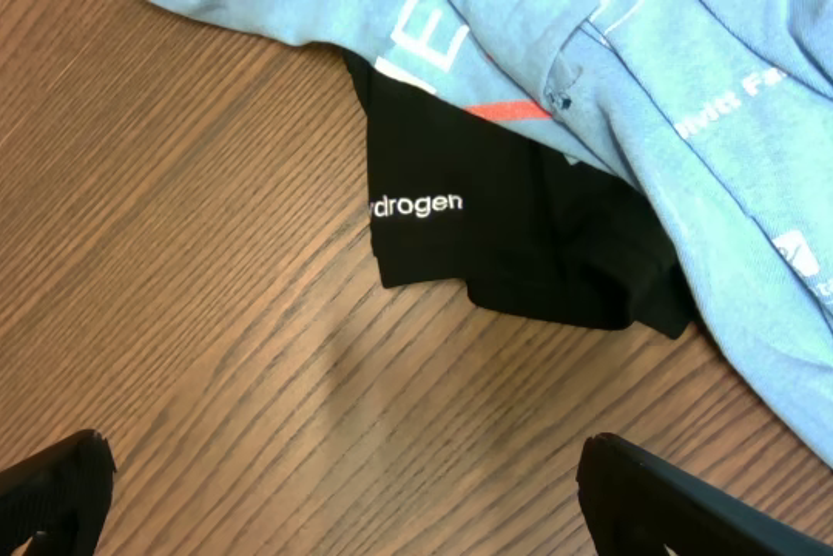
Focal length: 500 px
Input: relative position of the black garment @ (x=500, y=216) wrt fingertips in gripper coords
Output: 6.6 cm to the right, 0.5 cm up, 13.5 cm forward.
